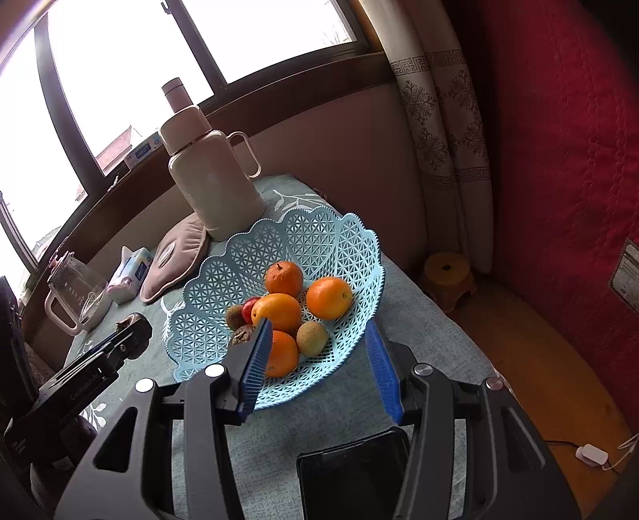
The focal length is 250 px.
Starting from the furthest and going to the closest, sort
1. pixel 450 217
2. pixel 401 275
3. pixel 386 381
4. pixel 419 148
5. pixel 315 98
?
pixel 450 217 > pixel 419 148 > pixel 315 98 > pixel 401 275 > pixel 386 381

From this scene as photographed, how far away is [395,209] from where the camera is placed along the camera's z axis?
2.885 ft

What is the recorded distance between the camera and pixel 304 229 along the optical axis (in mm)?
274

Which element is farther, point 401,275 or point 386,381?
point 401,275

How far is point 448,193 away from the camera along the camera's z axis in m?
0.746

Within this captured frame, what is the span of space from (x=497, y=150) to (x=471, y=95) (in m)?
0.209

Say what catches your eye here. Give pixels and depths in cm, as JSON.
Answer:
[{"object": "dark phone", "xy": [356, 472], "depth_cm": 10.6}, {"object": "basket", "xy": [320, 228], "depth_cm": 26.2}, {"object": "yellow stool", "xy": [449, 276], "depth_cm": 86.6}]

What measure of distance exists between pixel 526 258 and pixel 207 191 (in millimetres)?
1024

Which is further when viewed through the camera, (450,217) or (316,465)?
(450,217)

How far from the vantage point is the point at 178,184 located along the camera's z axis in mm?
370

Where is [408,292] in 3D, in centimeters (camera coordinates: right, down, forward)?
(8.3, 2.7, 21.1)

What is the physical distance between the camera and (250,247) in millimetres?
291

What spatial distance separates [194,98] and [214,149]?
1.458ft

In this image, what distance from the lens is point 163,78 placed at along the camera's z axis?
1.603 feet

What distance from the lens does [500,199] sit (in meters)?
0.689

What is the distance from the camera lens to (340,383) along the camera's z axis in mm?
167

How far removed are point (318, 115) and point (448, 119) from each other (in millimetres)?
401

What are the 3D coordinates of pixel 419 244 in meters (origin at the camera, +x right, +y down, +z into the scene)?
(0.454, -0.082, 1.021)
